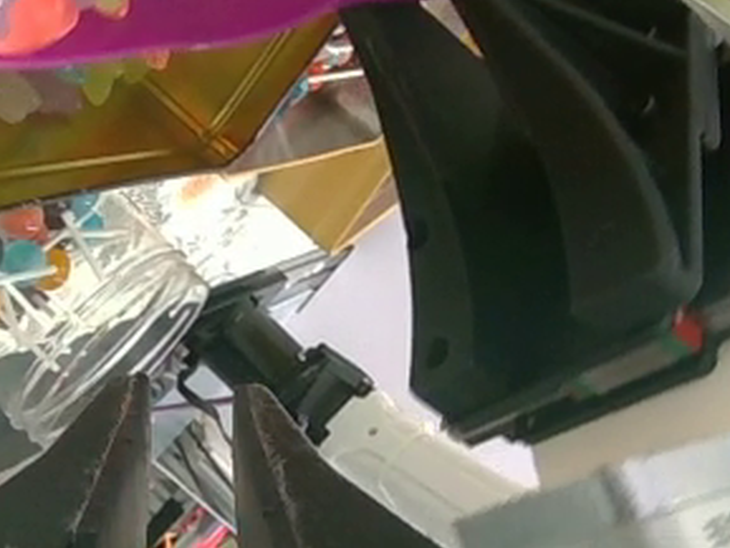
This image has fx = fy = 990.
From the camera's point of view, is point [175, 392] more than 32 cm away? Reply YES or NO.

YES.

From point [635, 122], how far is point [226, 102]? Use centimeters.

11.7

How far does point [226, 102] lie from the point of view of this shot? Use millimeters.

292

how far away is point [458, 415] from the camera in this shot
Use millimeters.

231

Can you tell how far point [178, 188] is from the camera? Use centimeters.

45.5

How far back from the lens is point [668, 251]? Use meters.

0.192

